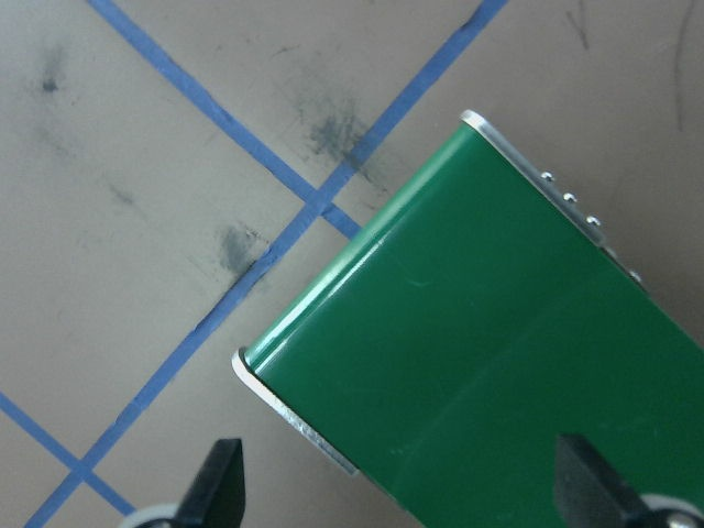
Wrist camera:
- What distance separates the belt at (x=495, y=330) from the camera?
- That's 22.7 cm.
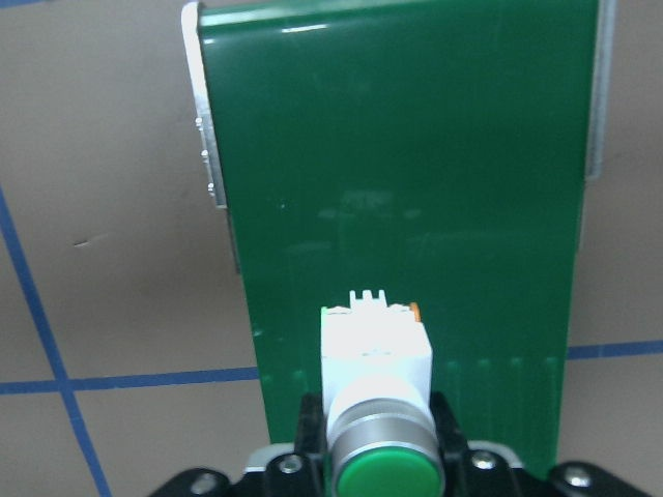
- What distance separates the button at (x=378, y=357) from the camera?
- That's 14.2 cm.
